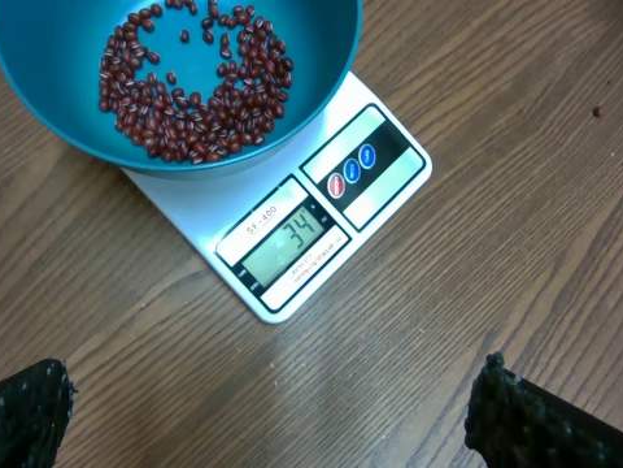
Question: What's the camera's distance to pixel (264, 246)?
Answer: 25.3 cm

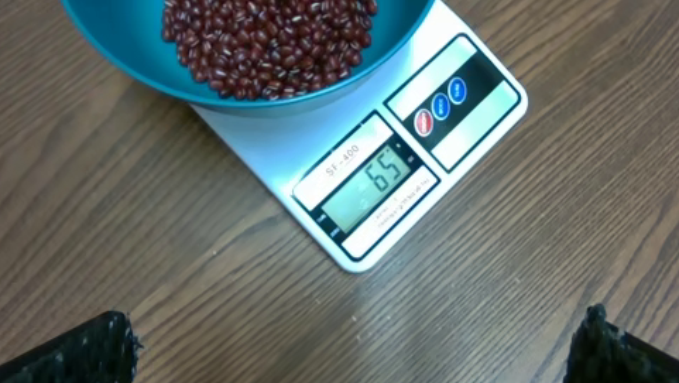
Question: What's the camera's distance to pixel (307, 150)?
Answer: 25.5 cm

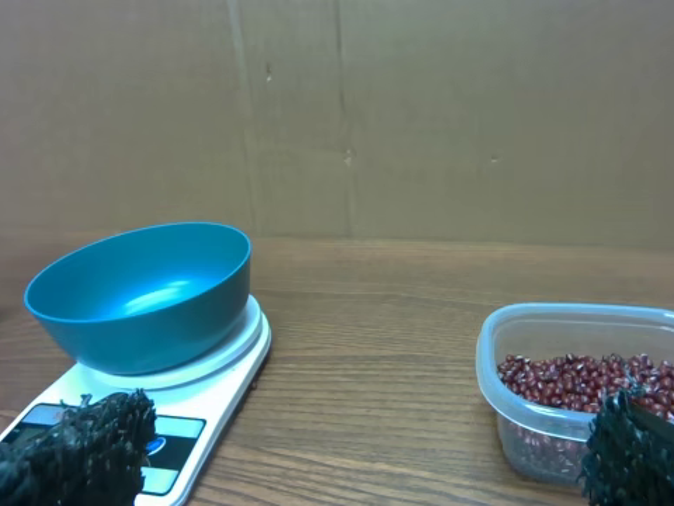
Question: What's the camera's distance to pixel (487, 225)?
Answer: 59.5 cm

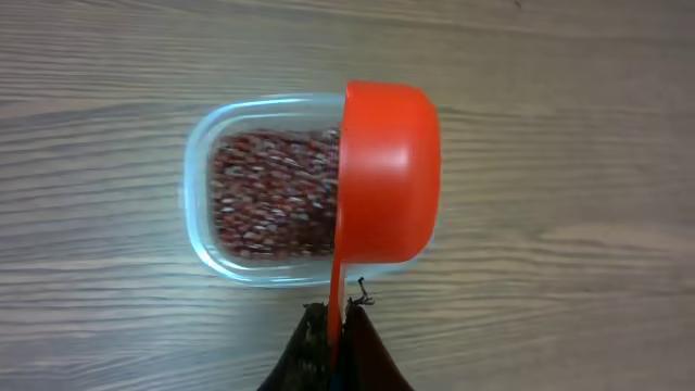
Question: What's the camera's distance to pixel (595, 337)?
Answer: 33.4 cm

